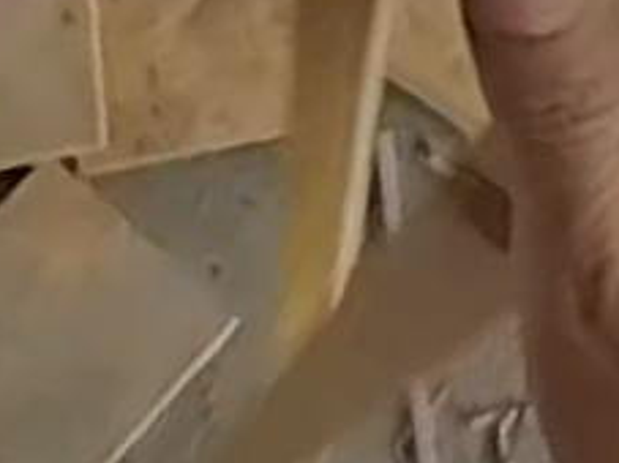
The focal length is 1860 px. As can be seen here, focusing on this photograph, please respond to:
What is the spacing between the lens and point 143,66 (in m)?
1.548

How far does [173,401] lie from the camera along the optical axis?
1522mm

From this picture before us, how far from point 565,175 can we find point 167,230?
129.7 cm

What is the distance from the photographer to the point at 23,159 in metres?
1.578

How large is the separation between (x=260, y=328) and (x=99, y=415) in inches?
5.74

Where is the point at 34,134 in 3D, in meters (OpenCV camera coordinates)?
(-0.226, -0.081, 1.571)

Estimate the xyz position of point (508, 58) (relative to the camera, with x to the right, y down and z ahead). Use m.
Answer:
(0.026, -0.023, 0.245)

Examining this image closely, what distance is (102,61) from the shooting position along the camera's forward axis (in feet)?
5.094

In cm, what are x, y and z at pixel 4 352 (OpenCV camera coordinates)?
(-24.5, 9.7, 155.6)

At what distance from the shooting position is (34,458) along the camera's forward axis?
5.042ft

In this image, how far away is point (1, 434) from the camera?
1542 millimetres

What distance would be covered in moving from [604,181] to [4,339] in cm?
134.0

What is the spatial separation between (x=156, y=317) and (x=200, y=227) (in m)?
0.080

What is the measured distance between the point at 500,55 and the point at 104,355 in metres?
1.315

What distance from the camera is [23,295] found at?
1.563m

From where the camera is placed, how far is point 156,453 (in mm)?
1515

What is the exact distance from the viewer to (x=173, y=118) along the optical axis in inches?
60.89
